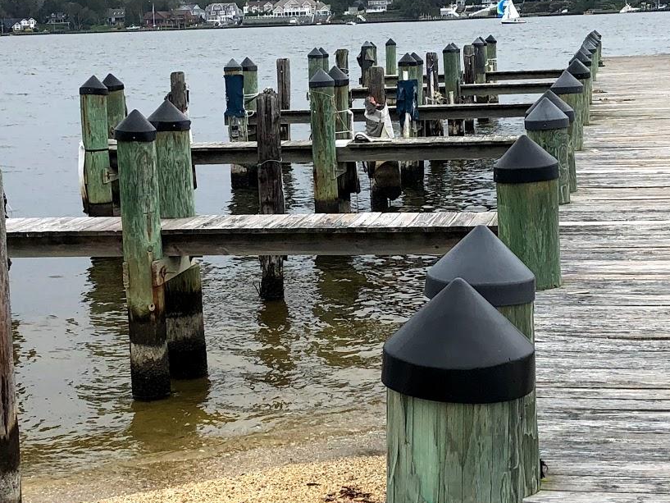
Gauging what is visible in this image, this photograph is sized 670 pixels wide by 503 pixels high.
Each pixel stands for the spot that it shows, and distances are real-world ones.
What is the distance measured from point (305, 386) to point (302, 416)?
2.89 ft

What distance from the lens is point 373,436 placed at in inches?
366

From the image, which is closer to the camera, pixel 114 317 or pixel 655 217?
pixel 655 217

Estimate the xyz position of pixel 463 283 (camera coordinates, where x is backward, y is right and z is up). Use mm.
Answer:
(-2949, 295, -73)

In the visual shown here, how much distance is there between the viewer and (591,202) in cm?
966

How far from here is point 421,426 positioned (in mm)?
2940

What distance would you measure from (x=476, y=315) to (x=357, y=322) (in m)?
10.6

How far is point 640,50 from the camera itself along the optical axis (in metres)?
75.8

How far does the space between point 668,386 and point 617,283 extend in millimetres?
1874

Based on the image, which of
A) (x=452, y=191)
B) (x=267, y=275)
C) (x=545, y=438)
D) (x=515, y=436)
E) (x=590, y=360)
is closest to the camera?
(x=515, y=436)

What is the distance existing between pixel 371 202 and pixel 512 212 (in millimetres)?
13731

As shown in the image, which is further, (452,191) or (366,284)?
(452,191)

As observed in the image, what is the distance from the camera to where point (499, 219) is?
20.4ft

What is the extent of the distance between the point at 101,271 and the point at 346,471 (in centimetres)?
981

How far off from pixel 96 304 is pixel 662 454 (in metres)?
11.7

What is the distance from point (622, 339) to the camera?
5.75 m

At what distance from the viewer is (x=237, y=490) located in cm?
781

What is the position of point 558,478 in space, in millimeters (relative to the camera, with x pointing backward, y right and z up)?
(-4113, 709, -721)

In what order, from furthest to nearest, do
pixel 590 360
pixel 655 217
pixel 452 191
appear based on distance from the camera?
pixel 452 191, pixel 655 217, pixel 590 360

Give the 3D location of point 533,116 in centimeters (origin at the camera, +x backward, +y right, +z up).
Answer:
(-817, 127, 86)

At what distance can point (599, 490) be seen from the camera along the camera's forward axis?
158 inches

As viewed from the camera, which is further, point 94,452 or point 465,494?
point 94,452

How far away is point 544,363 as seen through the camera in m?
5.39
